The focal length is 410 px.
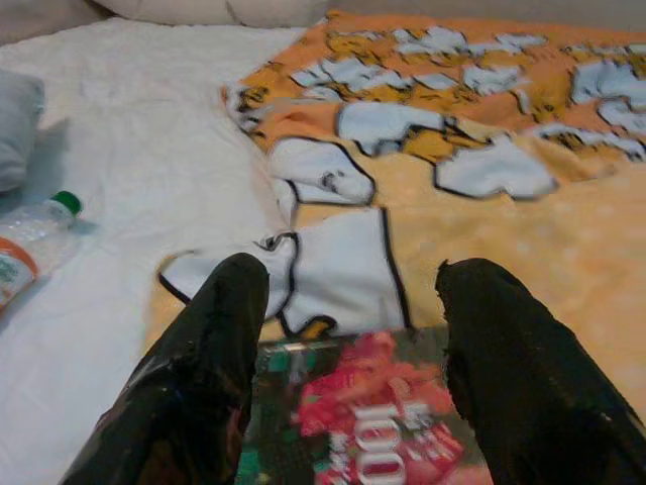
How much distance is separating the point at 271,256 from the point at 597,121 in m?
0.540

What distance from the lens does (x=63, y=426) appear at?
27.3cm

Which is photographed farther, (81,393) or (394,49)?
(394,49)

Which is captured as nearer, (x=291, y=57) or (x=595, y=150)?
(x=595, y=150)

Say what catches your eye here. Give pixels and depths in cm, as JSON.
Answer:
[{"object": "book", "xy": [362, 428], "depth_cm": 23.2}]

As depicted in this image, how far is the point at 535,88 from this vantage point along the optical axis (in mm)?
659

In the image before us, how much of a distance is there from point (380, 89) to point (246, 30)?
547 millimetres

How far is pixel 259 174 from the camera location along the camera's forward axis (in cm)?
50.2

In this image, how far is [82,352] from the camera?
0.313 m

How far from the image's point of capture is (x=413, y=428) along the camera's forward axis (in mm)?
225

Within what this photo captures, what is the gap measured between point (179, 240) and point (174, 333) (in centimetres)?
35.7

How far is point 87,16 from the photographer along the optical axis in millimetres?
1196

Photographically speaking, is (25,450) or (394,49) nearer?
(25,450)

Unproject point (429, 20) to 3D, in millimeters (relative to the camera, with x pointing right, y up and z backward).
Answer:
(271, 551, -1028)

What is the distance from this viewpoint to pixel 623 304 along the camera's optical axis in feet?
0.816

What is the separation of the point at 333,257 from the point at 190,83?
0.615 metres

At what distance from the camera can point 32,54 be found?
0.933 m

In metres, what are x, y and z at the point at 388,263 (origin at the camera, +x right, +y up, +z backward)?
(0.047, -0.016, -0.292)
